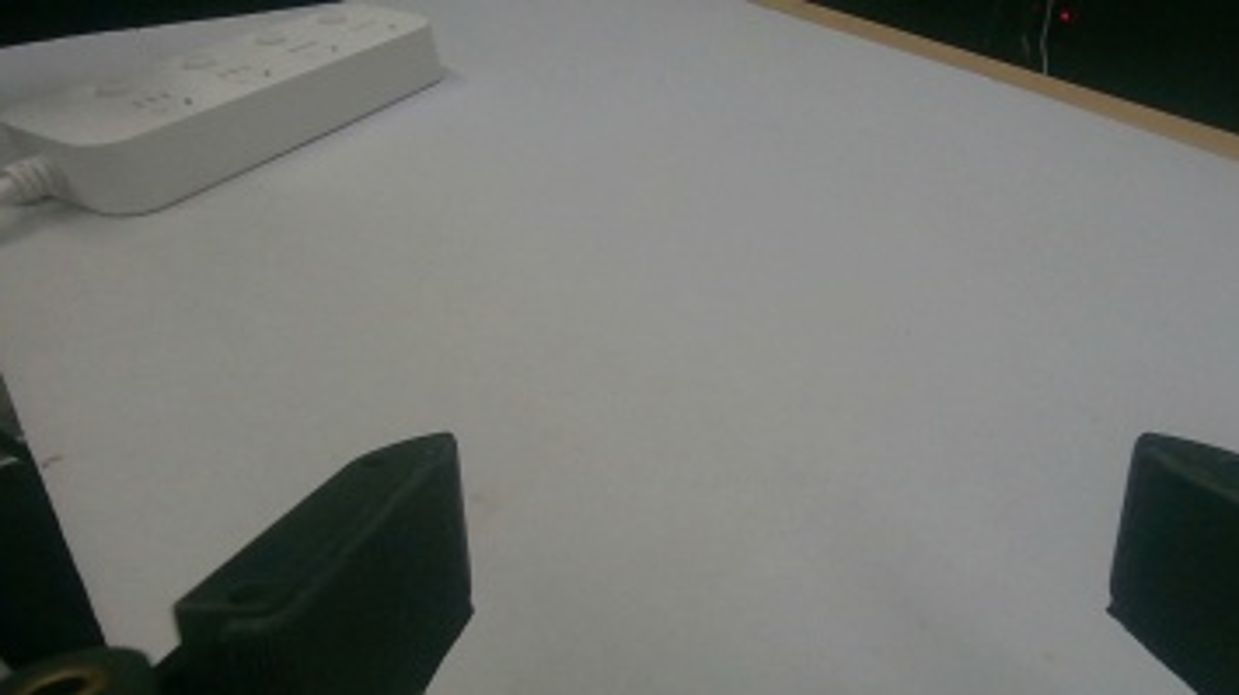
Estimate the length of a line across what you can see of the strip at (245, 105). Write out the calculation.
Real span ≈ 19.8 cm
Edge pixels: (51, 168), (433, 45)
Span in pixels = √((433 − 51)² + (168 − 45)²) = 401 px
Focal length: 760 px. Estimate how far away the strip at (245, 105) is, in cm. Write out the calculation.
Depth = focal length × real span ÷ span in pixels = 760 × 19.8 ÷ 401 = 37.5 cm
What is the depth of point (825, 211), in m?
0.345
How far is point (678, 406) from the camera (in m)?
0.241
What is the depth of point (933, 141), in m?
0.414
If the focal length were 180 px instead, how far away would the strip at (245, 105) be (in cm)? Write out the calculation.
Depth = focal length × real span ÷ span in pixels = 180 × 19.8 ÷ 401 = 8.9 cm
